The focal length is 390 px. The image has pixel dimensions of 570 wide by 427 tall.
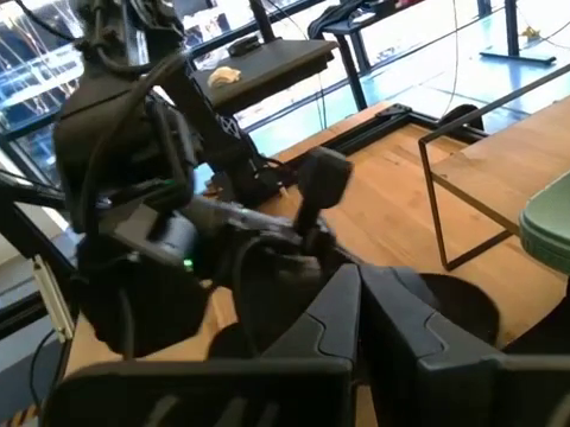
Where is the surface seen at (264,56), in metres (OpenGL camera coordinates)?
(-0.062, 0.489, -1.206)

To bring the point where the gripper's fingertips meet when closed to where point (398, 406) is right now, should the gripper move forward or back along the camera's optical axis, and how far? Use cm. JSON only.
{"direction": "back", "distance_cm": 4.1}

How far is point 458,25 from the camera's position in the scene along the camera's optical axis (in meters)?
3.445

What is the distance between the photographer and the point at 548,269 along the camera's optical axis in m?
0.382

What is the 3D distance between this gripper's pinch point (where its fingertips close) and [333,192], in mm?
188

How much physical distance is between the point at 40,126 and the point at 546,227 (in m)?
3.639

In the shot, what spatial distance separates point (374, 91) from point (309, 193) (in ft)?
10.916

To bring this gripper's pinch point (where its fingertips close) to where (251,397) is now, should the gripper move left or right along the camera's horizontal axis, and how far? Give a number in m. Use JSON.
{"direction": "left", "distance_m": 0.025}

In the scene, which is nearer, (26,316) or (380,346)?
(380,346)

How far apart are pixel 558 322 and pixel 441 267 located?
0.451ft

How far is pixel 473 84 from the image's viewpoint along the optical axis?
2.816 metres

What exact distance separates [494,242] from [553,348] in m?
0.154

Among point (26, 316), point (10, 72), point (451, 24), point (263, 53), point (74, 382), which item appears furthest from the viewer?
point (451, 24)

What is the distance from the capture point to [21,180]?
26.58 inches

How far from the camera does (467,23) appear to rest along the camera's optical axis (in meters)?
3.464

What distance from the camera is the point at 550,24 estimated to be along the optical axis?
303.6 cm

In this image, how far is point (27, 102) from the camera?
3.064 m

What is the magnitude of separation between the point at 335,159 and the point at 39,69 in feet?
11.220

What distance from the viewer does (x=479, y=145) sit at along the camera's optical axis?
1.164 feet

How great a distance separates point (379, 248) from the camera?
0.515 metres

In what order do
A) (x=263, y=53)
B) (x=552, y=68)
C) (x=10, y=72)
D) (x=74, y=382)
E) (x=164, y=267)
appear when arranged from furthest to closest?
(x=10, y=72) > (x=552, y=68) > (x=263, y=53) > (x=164, y=267) > (x=74, y=382)

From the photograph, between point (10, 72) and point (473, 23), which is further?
point (473, 23)

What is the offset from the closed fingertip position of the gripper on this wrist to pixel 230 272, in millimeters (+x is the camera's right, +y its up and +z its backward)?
(-56, -19, -142)

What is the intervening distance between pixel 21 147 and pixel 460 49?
3.742 metres

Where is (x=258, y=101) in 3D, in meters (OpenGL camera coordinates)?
(-0.066, 0.290, -1.008)

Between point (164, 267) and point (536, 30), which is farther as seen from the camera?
point (536, 30)

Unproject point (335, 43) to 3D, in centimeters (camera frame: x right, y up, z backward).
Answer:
(13.9, 46.4, -103.6)
